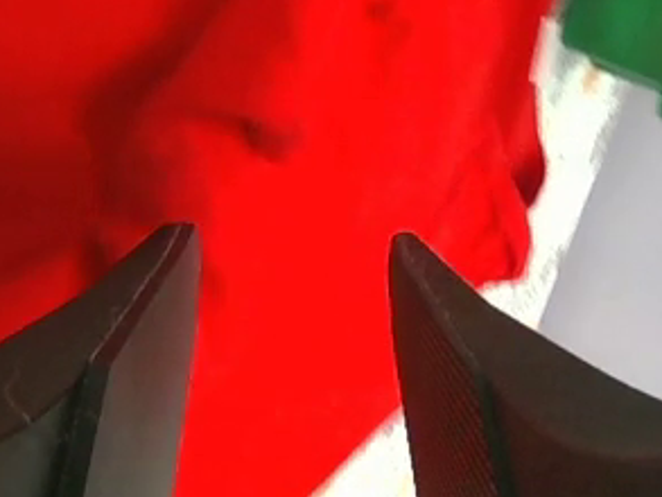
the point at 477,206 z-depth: 33.7 centimetres
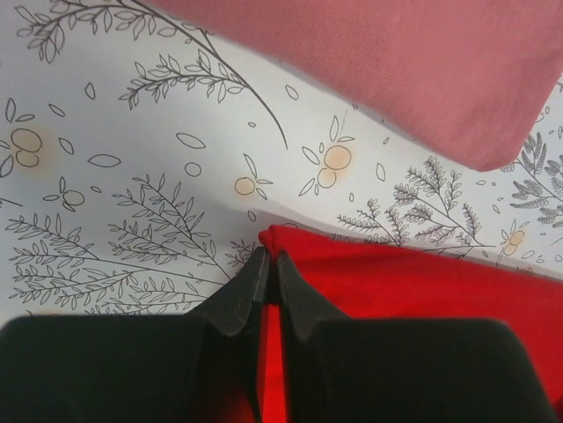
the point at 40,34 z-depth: 10.4 centimetres
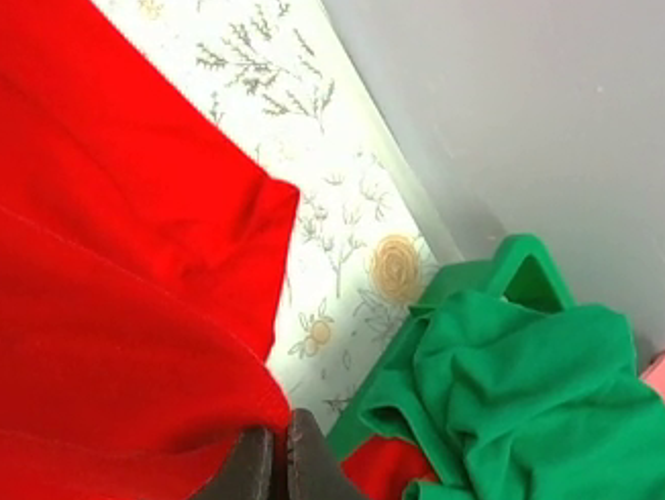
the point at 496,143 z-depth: 45.2 centimetres
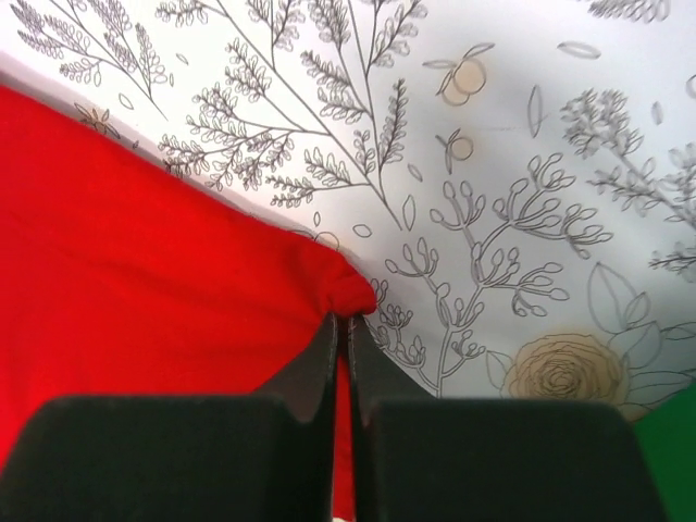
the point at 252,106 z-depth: 14.0 centimetres
